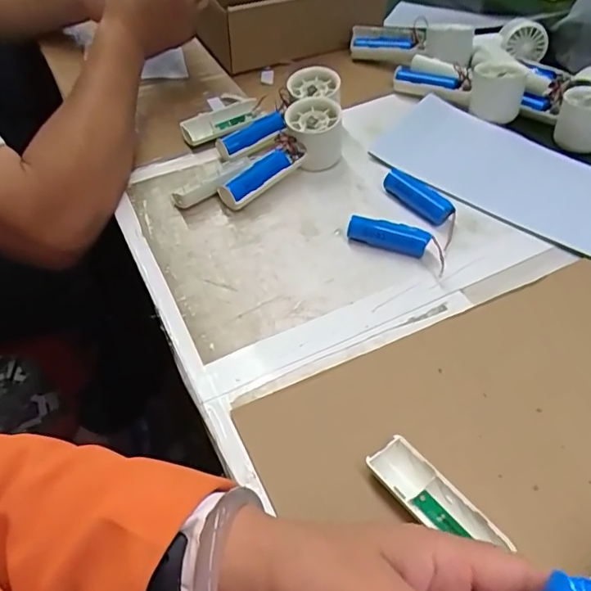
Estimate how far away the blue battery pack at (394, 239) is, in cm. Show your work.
Edge pixels: (348, 225), (427, 245)
True size: about 7.4 cm
Size in pixels = sqrt((427 - 348)^2 + (245 - 225)^2) = 81 px
Focal length: about 530 px
Distance from the camera = focal length * true size / size in pixels = 530 * 7.4 / 81 = 48.4 cm
